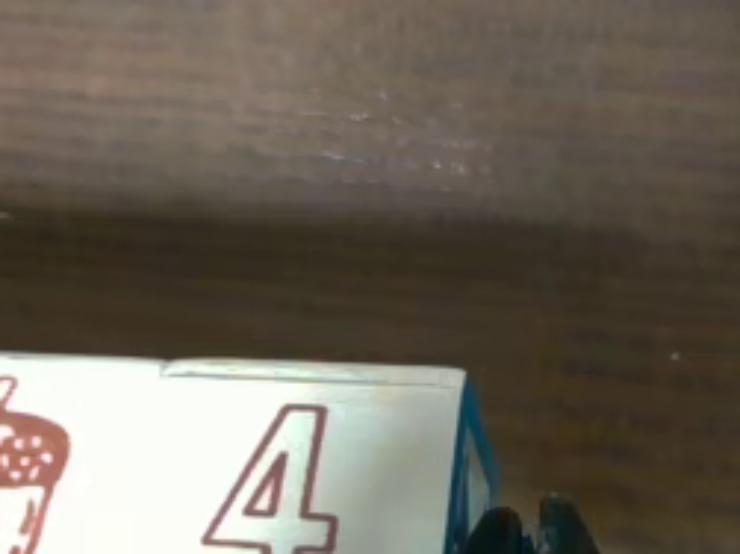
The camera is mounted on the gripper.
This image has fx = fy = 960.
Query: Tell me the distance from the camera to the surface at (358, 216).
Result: approx. 14 cm
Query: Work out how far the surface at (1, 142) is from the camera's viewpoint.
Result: approx. 16 cm
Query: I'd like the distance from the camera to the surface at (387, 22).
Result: approx. 15 cm
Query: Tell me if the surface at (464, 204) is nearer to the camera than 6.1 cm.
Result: no
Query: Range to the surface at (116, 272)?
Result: approx. 15 cm
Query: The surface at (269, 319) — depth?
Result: approx. 15 cm
